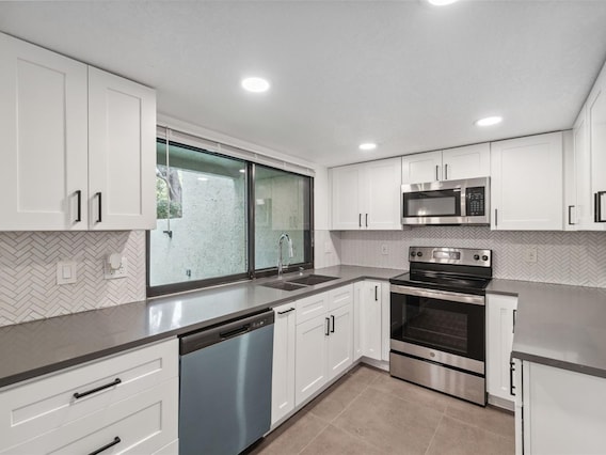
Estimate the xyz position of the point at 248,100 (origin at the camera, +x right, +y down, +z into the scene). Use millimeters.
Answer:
(-327, -753, 1812)

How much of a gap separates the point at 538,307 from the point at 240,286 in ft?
6.65

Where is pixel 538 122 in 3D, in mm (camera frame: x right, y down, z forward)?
(1677, -750, 2140)

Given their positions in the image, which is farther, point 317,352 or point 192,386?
point 317,352

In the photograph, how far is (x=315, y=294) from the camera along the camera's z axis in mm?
2343

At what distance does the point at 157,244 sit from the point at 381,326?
81.9 inches

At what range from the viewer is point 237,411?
5.68 feet

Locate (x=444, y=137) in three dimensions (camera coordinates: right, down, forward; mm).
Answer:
(1171, -747, 2497)

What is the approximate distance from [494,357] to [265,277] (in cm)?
199

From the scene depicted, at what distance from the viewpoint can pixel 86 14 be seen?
3.63ft

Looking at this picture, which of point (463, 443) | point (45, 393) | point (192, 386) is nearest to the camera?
point (45, 393)

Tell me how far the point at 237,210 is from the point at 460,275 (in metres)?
2.19

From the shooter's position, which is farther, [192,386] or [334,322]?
[334,322]

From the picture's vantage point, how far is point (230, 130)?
7.75 ft

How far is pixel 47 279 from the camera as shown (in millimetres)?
1580

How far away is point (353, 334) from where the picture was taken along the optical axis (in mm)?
2888

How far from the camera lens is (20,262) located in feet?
4.94

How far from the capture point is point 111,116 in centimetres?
153

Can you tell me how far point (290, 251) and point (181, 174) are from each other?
1213 millimetres

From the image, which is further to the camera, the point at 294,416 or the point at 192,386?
the point at 294,416

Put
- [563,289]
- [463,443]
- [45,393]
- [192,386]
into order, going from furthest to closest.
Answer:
[563,289], [463,443], [192,386], [45,393]

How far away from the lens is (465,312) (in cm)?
237

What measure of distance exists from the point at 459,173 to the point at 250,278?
6.99 ft
